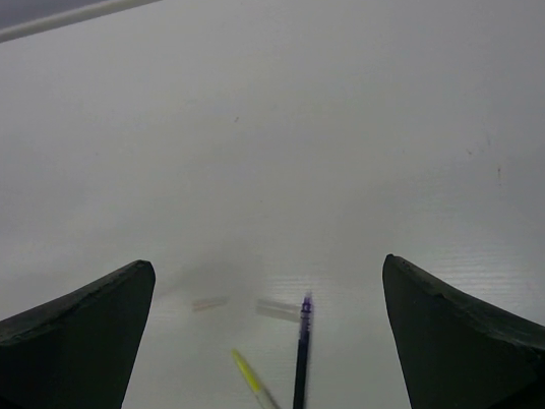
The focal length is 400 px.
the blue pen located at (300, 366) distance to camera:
13.7 inches.
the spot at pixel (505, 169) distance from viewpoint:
13.6 inches.
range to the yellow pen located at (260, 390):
14.0 inches.
